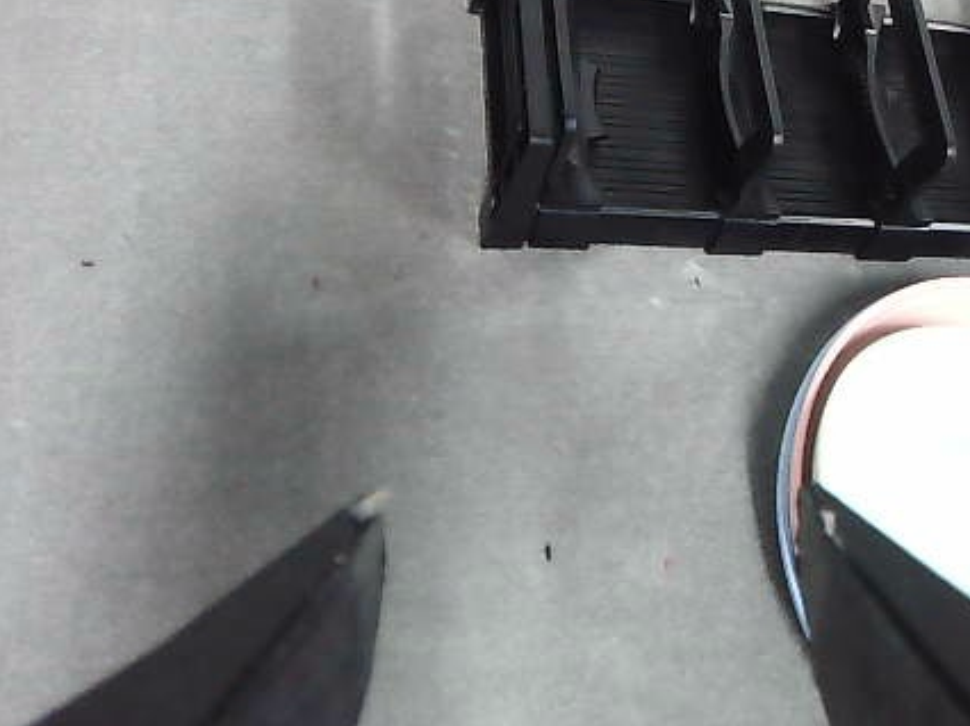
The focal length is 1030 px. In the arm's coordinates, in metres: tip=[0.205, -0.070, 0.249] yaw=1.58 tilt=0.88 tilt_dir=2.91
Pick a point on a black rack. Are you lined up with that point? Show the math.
Black rack: at (873, 126)
Going straight down, the gripper lands at: (393, 710)
Error right in the image ≈ 0.175 m
Error up in the image ≈ 0.225 m
Image right, in the arm's axes = (cos(yaw), sin(yaw)) = (cos(1.58), sin(1.58)) = (-0.009, 1.000)
Image up, in the arm's axes = (-sin(yaw), cos(yaw)) = (-1.000, -0.009)
Move = error right × image right + error up × image up = 0.175 × (-0.009, 1.000) + 0.225 × (-1.000, -0.009) = (-0.227, 0.173) m
Goal = tip + move = (0.205, -0.070) + (-0.227, 0.173) = (-0.022, 0.103) m
Length of the move = √((-0.227)² + 0.173²) = 0.285 m
Lined up (within 0.02 m)? 0.285 ≥ 0.02, so no
